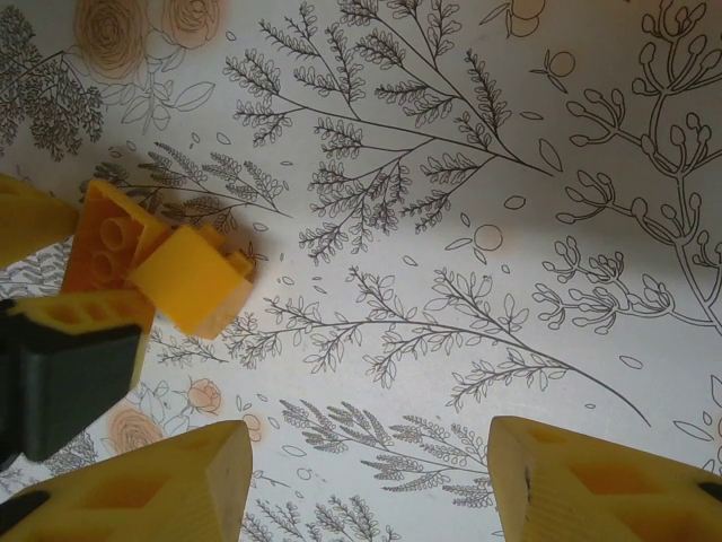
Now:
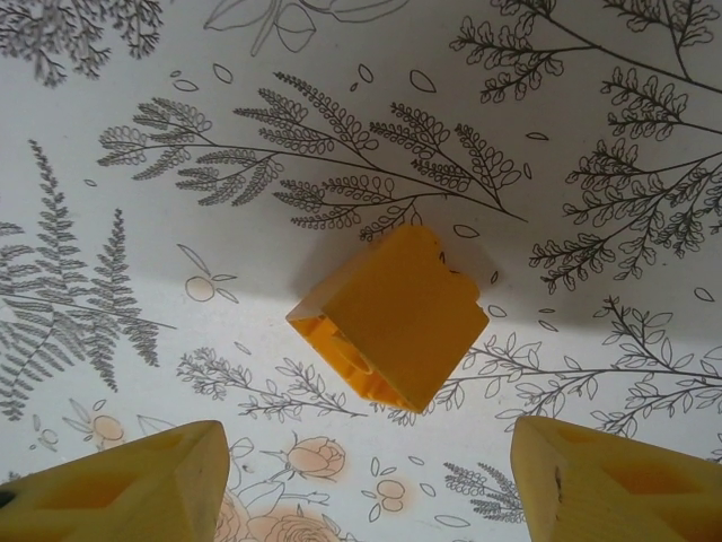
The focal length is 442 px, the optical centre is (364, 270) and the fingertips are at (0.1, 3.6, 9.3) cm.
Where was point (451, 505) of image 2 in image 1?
[291, 436]
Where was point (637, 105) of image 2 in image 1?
[336, 138]
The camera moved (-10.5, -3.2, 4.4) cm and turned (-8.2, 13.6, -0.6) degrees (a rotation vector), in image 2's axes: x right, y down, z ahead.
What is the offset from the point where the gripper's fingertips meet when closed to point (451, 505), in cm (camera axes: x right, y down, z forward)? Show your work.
Match in image 1: (291, 436)
Lens distortion: small
With the camera's turn undone = (291, 436) rotated by (8.2, -13.6, 0.6) degrees = (181, 374)
Parallax in x = 181 - 451 = -270 px
Pixels from centre = 181 - 364 = -183 px
Depth = (focal length * move right - pixels from centre * move ahead) / parallax = (442 * (-10.5) - (-183) * 4.4) / (-270) = (-4641 - (-805.2)) / (-270) = -3835.8 / (-270) = 14.2 cm
Right of the camera = (x - centre x) * depth / focal length = (451 - 364) * 14.2 / 442 = 2.8 cm
Down from the camera = (y - centre y) * depth / focal length = (505 - 270) * 14.2 / 442 = 7.5 cm
From the fingertips = (right, down, depth) - fingertips = (2.8, 7.5, 14.2) - (0.1, 3.6, 9.3) = (2.7, 3.9, 4.9) cm
Would closing now pinch that exact spot? no
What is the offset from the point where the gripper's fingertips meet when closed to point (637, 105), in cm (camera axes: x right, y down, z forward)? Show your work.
Match in image 1: (336, 138)
Lens distortion: small
With the camera's turn undone = (336, 138) rotated by (8.2, -13.6, 0.6) degrees = (224, 56)
Parallax in x = 224 - 637 = -413 px
Pixels from centre = 224 - 364 = -140 px
Depth = (focal length * move right - pixels from centre * move ahead) / parallax = (442 * (-10.5) - (-140) * 4.4) / (-413) = (-4641 - (-616)) / (-413) = -4025 / (-413) = 9.7 cm
Right of the camera = (x - centre x) * depth / focal length = (637 - 364) * 9.7 / 442 = 6.0 cm
Down from the camera = (y - centre y) * depth / focal length = (105 - 270) * 9.7 / 442 = -3.6 cm
From the fingertips = (right, down, depth) - fingertips = (6.0, -3.6, 9.7) - (0.1, 3.6, 9.3) = (5.9, -7.2, 0.4) cm
Would closing now pinch that exact spot? no
